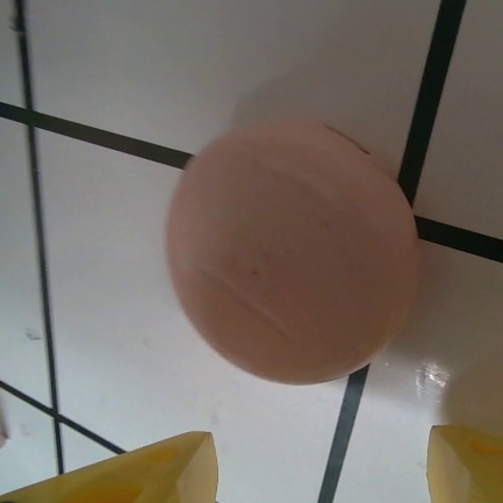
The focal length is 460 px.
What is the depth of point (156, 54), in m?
0.10
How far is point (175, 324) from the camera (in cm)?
12.0
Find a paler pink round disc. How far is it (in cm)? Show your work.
Position in the image: (293, 244)
Opposite edges: (279, 123), (305, 382)
Size in pixels = √((305 − 279)² + (382 − 123)²) = 260 px
Actual size ≈ 4.6 cm
Distance from the camera = focal length × actual size ÷ size in pixels = 460 × 4.6 ÷ 260 = 8.1 cm
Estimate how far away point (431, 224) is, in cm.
8.4
